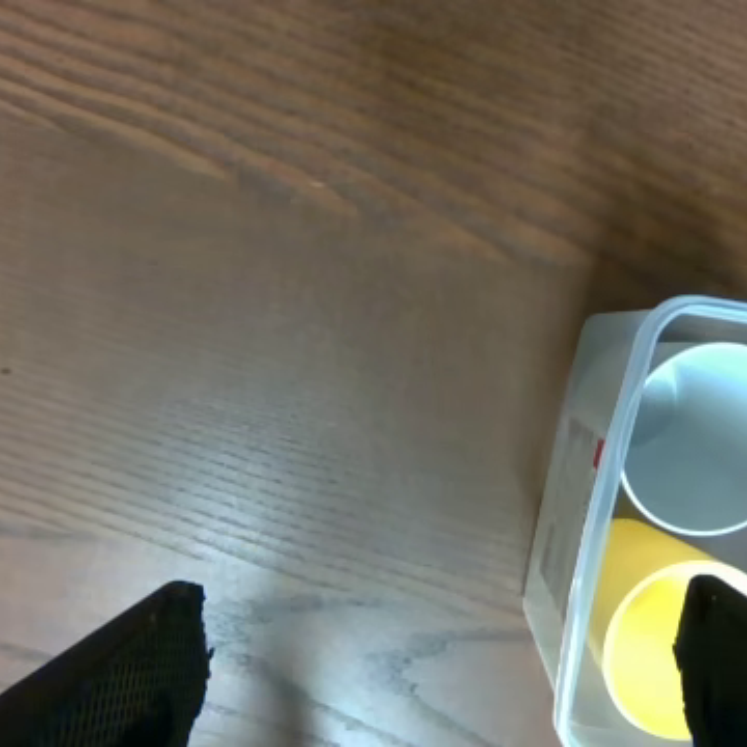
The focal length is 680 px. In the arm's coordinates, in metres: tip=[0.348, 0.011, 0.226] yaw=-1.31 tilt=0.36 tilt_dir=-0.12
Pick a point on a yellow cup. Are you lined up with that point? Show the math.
Yellow cup: at (652, 563)
Spot straight below the gripper: (358, 385)
Error right in the image: about 0.116 m
Error up in the image: about -0.064 m
Image right, in the arm's axes = (cos(yaw), sin(yaw)) = (cos(-1.31), sin(-1.31)) = (0.258, -0.966)
Image up, in the arm's axes = (-sin(yaw), cos(yaw)) = (0.966, 0.258)
Move = error right * image right + error up * image up = 0.116 * (0.258, -0.966) + (-0.064) * (0.966, 0.258) = (-0.032, -0.129) m
Goal = tip + move = (0.348, 0.011) + (-0.032, -0.129) = (0.316, -0.118) m
Length of the move = sqrt((-0.032)^2 + (-0.129)^2) = 0.133 m
Lined up (within 0.02 m)? 0.133 >= 0.02, so no
